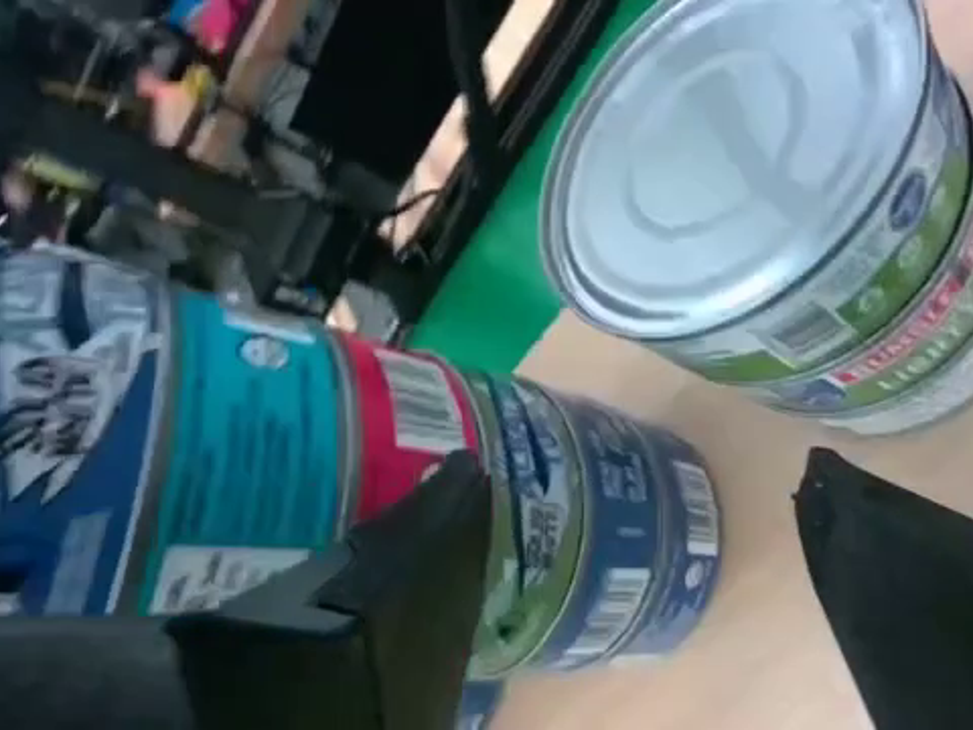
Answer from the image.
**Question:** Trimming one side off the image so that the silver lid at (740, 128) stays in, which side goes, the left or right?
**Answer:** Left

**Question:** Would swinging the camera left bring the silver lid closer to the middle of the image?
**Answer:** No

